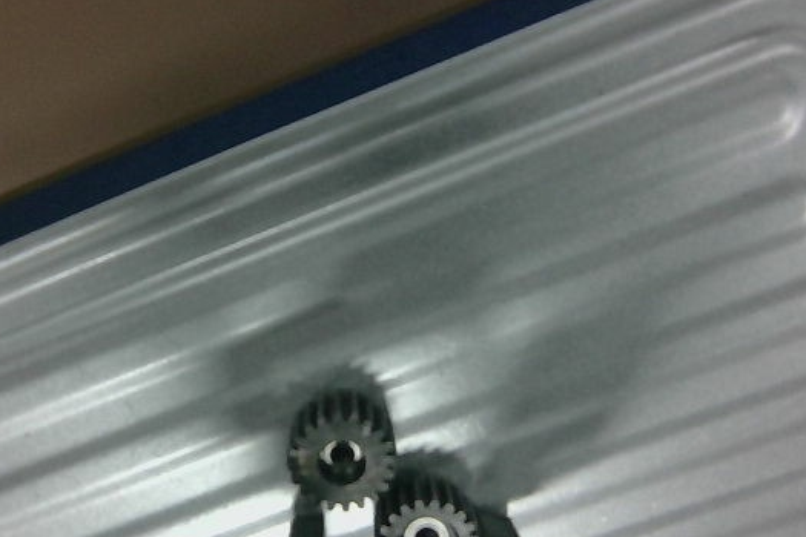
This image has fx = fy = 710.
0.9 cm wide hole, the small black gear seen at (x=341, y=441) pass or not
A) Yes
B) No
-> B) No
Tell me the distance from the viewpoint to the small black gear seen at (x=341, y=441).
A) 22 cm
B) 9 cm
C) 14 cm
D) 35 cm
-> C) 14 cm
